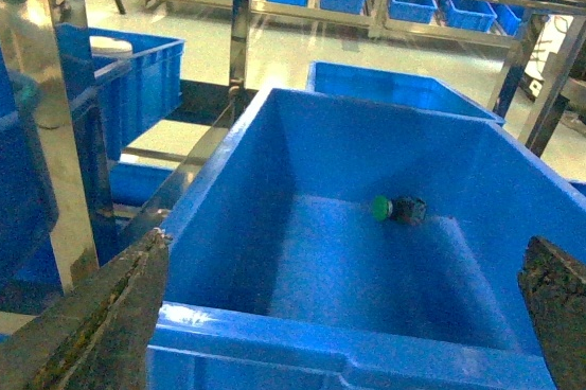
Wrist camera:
The alignment correction needed for the large deep blue bin at (299,295) in the gripper's frame is 2.0 cm left and 31.7 cm down.
The approach depth from the fingertips to the large deep blue bin at (299,295) is about 26.6 cm.
